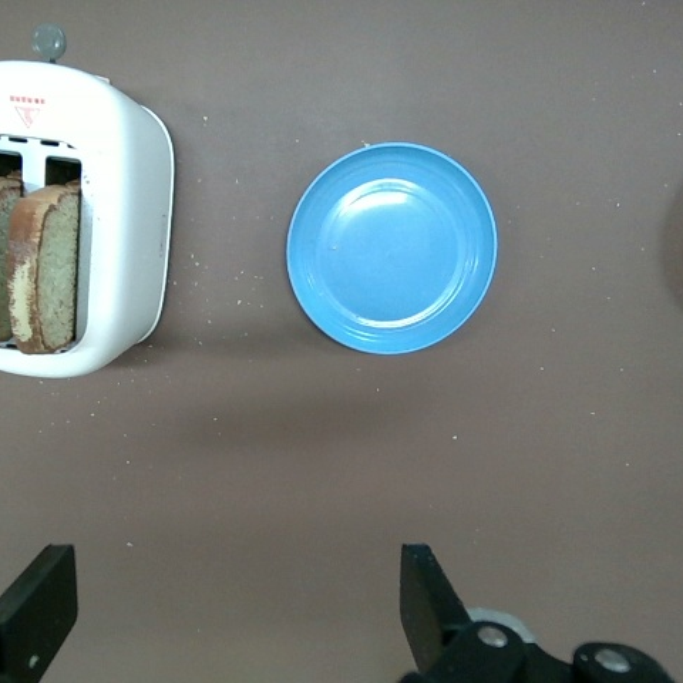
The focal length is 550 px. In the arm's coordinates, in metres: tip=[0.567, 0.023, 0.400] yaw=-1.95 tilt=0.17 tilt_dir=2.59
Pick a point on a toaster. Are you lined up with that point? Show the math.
Toaster: at (127, 184)
Where the gripper would land: (276, 309)
Gap right in the picture: about -0.100 m
Gap up in the picture: about 0.118 m
Picture right, in the arm's axes = (cos(yaw), sin(yaw)) = (cos(-1.95), sin(-1.95)) = (-0.370, -0.929)
Picture up, in the arm's axes = (-sin(yaw), cos(yaw)) = (0.929, -0.370)
Move = gap right * picture right + gap up * picture up = -0.100 * (-0.370, -0.929) + 0.118 * (0.929, -0.370) = (0.147, 0.049) m
New position = tip + move = (0.567, 0.023) + (0.147, 0.049) = (0.714, 0.072) m
Length of the move = sqrt(0.147^2 + 0.049^2) = 0.155 m
Lined up (within 0.02 m)? 0.155 >= 0.02, so no
